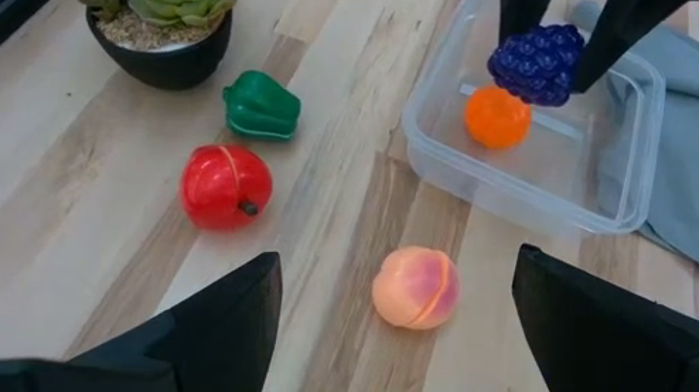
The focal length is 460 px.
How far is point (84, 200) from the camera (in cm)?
31.7
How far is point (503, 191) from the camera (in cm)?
29.3
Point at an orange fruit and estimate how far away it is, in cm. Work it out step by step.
Pixel: (497, 118)
Edges: (466, 107), (526, 131)
Size in the image = √((526 − 466)² + (131 − 107)²) = 65 px
Physical size ≈ 5.0 cm
Depth = focal length × physical size / size in the image = 460 × 5.0 / 65 = 35.4 cm
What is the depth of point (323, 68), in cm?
40.0
